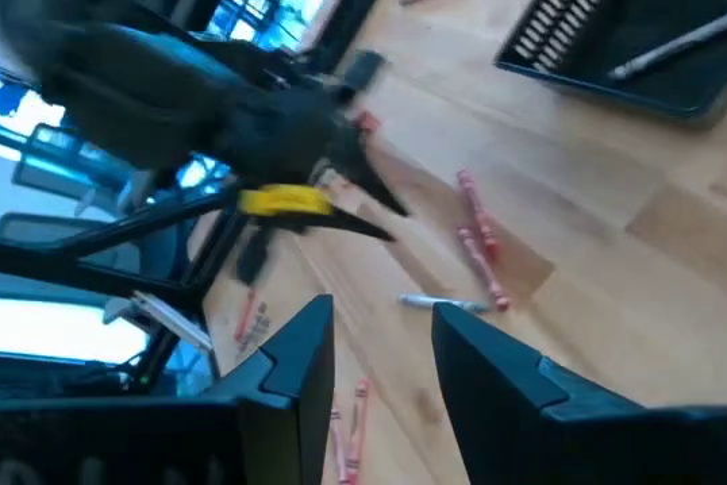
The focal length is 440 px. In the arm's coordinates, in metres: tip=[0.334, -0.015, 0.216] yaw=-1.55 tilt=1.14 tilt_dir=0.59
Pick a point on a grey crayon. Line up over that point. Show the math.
Grey crayon: pixel (712, 26)
Where the gripper would land: (685, 406)
Gap right in the picture ≈ 0.087 m
Gap up in the picture ≈ 0.213 m
Picture right, in the arm's axes = (cos(yaw), sin(yaw)) = (cos(-1.55), sin(-1.55)) = (0.021, -1.000)
Picture up, in the arm's axes = (-sin(yaw), cos(yaw)) = (1.000, 0.021)
Move = gap right × picture right + gap up × picture up = 0.087 × (0.021, -1.000) + 0.213 × (1.000, 0.021) = (0.215, -0.083) m
Goal = tip + move = (0.334, -0.015) + (0.215, -0.083) = (0.549, -0.098) m
Distance to move = √(0.215² + (-0.083)²) = 0.230 m
Lined up to begin with (within 0.02 m)? 0.230 ≥ 0.02, so no
